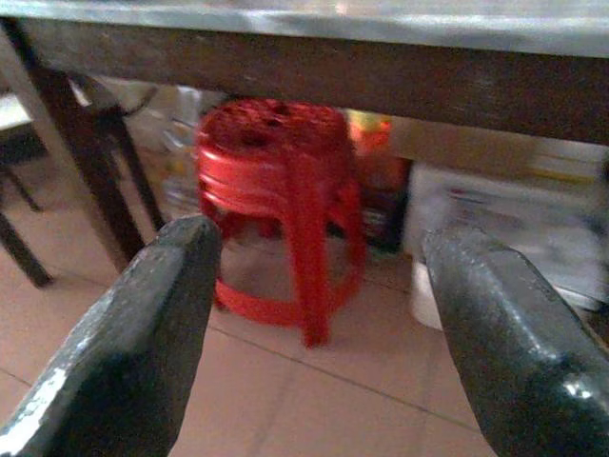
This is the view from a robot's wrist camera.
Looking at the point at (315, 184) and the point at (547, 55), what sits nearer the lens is the point at (547, 55).
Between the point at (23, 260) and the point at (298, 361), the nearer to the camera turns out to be the point at (298, 361).
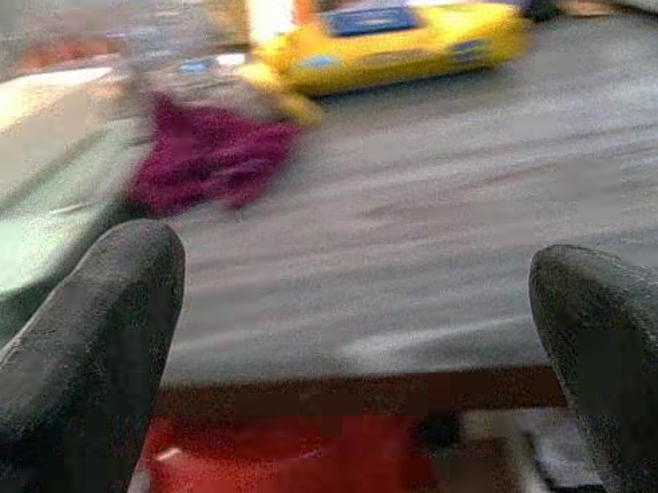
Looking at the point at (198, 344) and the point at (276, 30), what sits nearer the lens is the point at (198, 344).
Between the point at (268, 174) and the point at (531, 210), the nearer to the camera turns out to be the point at (531, 210).
